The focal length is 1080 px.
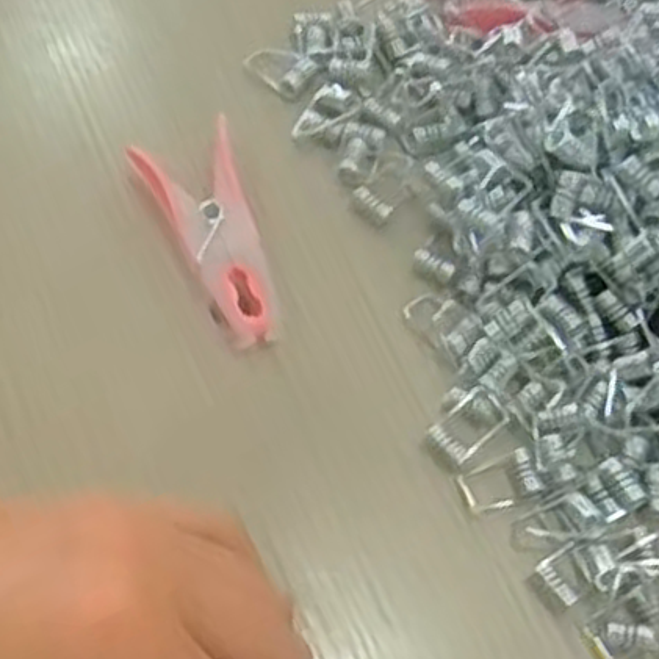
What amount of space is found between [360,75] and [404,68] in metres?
0.015

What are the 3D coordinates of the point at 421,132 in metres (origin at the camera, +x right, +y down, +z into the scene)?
(0.030, -0.066, 0.377)

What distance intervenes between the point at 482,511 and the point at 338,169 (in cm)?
12.2

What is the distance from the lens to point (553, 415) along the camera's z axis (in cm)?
32.8

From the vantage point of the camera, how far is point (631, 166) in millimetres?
334

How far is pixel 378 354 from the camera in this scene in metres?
0.338

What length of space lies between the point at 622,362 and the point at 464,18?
138 millimetres

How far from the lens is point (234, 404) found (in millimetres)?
321

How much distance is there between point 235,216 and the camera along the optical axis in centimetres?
34.4

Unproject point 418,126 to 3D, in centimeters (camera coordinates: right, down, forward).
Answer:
(2.9, -6.8, 37.8)

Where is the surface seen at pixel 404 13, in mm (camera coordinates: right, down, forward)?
(25, -110, 394)

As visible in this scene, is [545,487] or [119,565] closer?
[119,565]

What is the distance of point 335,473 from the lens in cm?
31.7

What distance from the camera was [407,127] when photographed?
377mm

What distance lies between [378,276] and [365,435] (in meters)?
0.055

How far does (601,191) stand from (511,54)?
0.070 metres

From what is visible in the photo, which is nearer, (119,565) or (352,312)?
(119,565)

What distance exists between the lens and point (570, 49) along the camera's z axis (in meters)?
0.379

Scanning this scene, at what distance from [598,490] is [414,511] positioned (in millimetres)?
52

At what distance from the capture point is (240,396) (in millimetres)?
323
